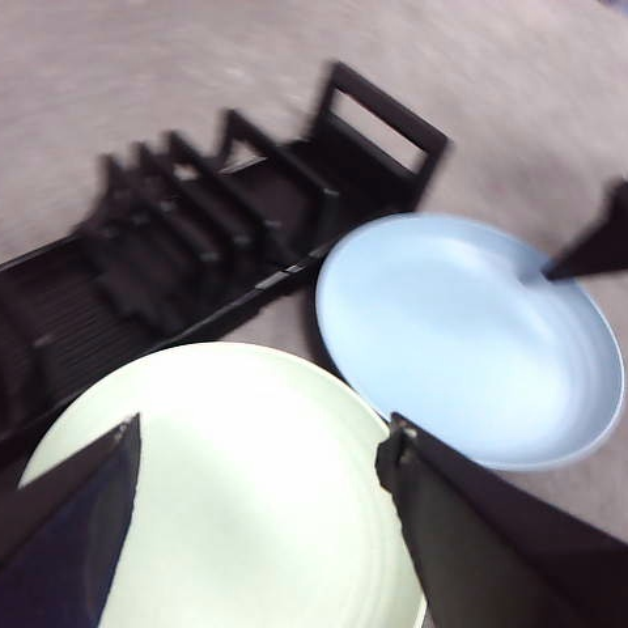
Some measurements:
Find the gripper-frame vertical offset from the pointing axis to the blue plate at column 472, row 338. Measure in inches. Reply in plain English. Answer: It's 3.5 inches down in the gripper's frame.
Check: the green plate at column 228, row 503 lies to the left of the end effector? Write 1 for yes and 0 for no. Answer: 1
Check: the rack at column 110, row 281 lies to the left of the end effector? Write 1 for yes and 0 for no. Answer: 1
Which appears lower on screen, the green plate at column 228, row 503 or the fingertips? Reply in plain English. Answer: In the picture, the green plate at column 228, row 503 appears lower than the fingertips.
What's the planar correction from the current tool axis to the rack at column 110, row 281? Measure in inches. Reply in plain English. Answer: Go 3.9 inches left and 1.6 inches down.
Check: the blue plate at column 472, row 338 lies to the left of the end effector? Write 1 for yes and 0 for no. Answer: 0
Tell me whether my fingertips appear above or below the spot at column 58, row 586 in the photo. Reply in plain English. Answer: In the photo, the fingertips are above the spot at column 58, row 586.
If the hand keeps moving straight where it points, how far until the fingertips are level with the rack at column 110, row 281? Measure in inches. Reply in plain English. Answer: The rack at column 110, row 281 is 9.7 inches ahead.
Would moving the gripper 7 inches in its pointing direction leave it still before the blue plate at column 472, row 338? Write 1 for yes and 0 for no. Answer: 1
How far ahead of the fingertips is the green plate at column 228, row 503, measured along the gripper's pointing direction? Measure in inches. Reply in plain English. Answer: 5.8 inches or so.
